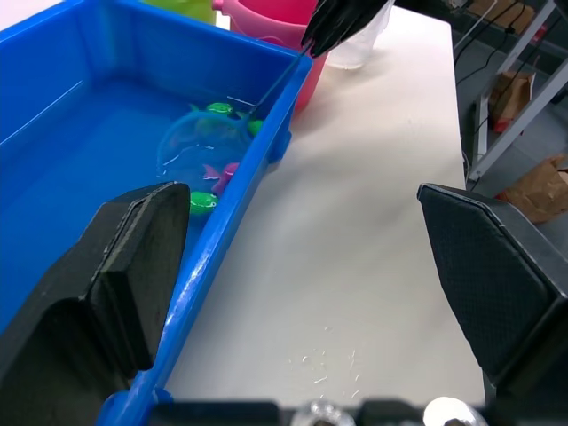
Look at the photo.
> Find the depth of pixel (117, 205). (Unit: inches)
2.7 inches
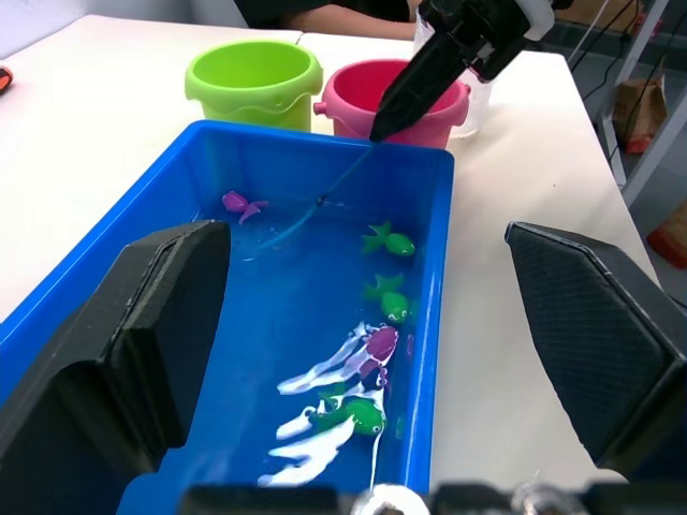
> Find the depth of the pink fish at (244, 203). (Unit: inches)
12.8 inches
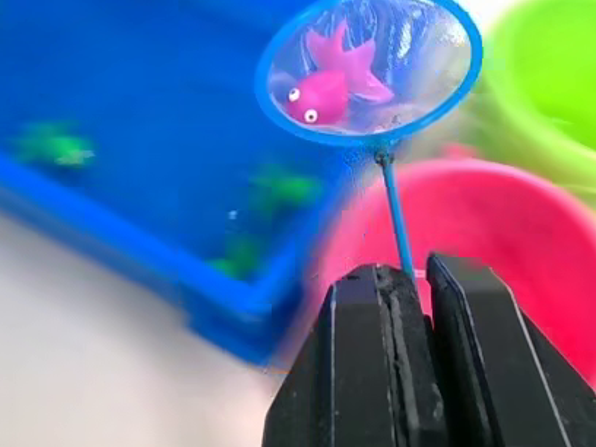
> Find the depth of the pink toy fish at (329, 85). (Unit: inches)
7.4 inches
